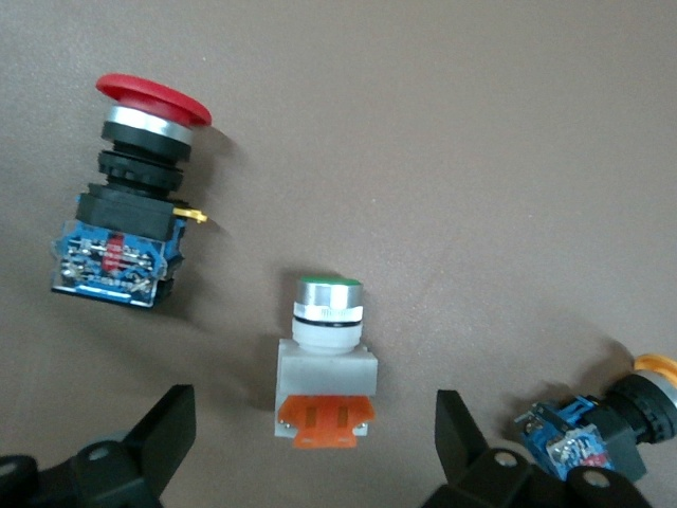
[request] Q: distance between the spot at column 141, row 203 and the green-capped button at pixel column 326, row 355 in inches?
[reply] around 3.3 inches
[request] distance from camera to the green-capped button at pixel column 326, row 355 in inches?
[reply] around 6.0 inches
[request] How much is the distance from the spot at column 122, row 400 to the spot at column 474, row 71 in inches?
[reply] around 8.1 inches
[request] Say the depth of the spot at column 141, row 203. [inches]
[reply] around 5.3 inches
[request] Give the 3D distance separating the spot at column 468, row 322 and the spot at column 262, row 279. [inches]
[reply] around 3.7 inches
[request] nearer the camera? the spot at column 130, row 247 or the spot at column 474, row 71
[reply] the spot at column 130, row 247
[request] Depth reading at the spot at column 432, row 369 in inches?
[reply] around 7.4 inches
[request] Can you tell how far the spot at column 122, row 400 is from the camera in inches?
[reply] around 6.5 inches
